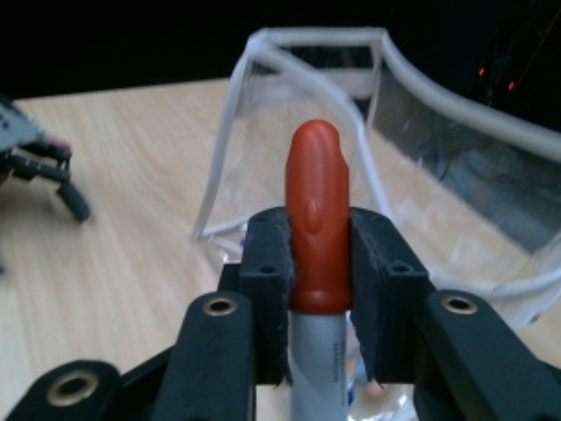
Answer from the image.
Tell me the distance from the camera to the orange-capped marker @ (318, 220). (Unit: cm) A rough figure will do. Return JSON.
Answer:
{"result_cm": 10}
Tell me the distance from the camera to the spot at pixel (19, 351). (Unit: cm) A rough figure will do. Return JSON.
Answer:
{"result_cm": 30}
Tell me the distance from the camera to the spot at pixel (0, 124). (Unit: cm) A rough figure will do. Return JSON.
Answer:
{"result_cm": 32}
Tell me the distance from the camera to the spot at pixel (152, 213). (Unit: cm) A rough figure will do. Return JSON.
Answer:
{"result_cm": 43}
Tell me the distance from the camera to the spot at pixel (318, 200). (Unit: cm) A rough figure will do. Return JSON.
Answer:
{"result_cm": 10}
